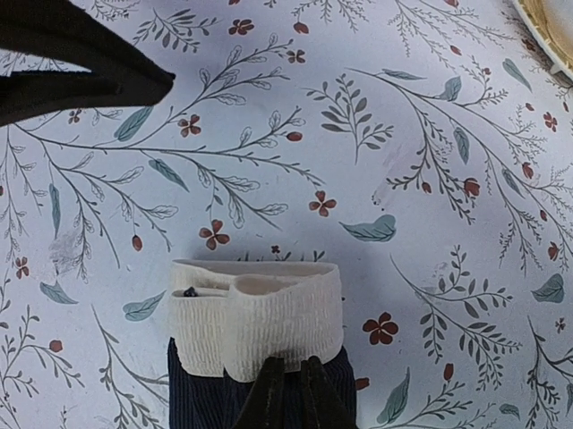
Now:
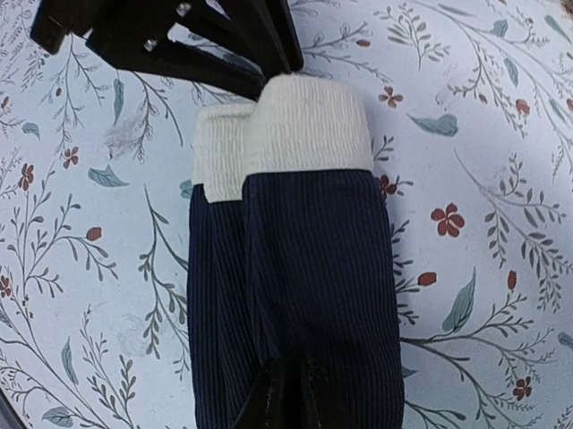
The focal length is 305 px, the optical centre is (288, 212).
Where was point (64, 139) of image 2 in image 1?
[13, 247]
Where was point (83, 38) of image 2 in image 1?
[19, 128]
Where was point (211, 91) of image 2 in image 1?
[140, 206]
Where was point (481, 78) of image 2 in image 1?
[426, 161]
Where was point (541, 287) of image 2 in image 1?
[480, 371]
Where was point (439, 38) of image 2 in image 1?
[380, 117]
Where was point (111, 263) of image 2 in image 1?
[76, 373]
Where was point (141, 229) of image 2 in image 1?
[96, 345]
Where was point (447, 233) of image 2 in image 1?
[379, 342]
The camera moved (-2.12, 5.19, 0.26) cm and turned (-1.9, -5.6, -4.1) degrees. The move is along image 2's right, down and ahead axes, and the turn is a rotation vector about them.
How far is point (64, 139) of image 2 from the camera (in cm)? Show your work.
In image 1: (13, 247)
Lens distortion: too large to triangulate
Depth ≈ 15.5 cm
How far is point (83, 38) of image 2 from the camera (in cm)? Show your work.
In image 1: (19, 128)
Lens distortion: too large to triangulate
Depth ≈ 17.2 cm
